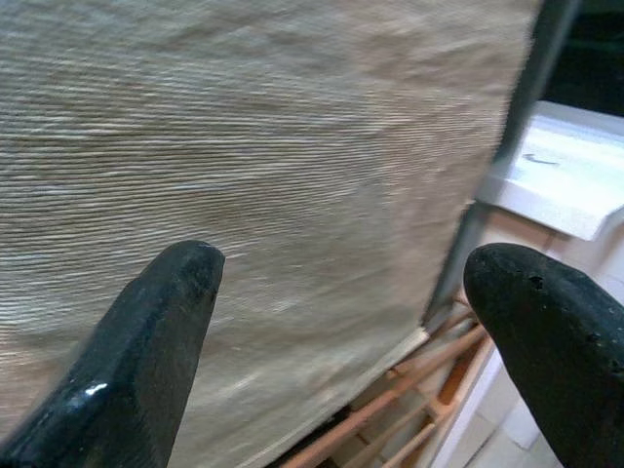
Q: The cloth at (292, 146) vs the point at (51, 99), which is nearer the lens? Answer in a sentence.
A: Comparing the cloth at (292, 146) and the point at (51, 99), the smaller distance from the camera belongs to the point at (51, 99).
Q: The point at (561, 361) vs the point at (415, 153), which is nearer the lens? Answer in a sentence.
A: Comparing the point at (561, 361) and the point at (415, 153), the smaller distance from the camera belongs to the point at (561, 361).
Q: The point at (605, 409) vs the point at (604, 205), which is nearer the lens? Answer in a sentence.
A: Comparing the point at (605, 409) and the point at (604, 205), the smaller distance from the camera belongs to the point at (605, 409).
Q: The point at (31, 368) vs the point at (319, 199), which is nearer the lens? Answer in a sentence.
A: Comparing the point at (31, 368) and the point at (319, 199), the smaller distance from the camera belongs to the point at (31, 368).
